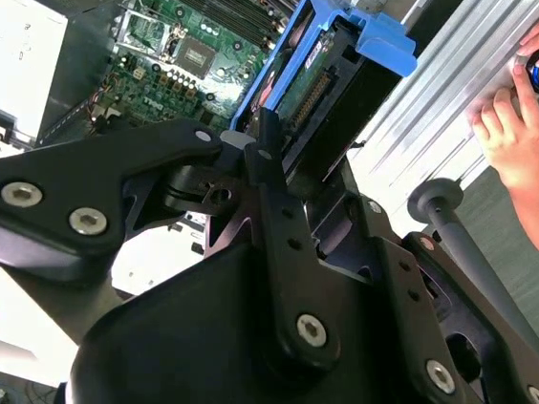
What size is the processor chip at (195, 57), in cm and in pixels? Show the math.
Real size ≈ 4.2 cm
Opposite edges: (178, 49), (210, 65)
Size in pixels = √((210 - 178)² + (65 - 49)²) = 36 px
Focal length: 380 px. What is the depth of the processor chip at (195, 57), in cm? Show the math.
Depth = focal length · real size / size in pixels = 380 · 4.2 / 36 = 44.3 cm
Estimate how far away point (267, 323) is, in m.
0.07
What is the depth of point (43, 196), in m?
0.07
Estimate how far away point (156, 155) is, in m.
0.09
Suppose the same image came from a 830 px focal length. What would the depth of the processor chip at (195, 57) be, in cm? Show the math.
Depth = focal length · real size / size in pixels = 830 · 4.2 / 36 = 96.8 cm
